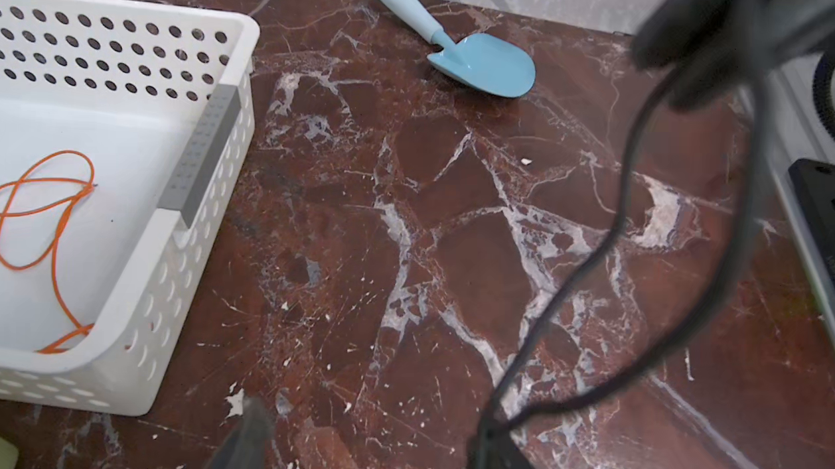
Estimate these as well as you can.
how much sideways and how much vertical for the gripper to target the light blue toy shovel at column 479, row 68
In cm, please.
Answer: 9.5 cm to the right and 0.1 cm up.
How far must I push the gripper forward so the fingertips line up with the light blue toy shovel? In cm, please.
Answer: 32.4 cm.
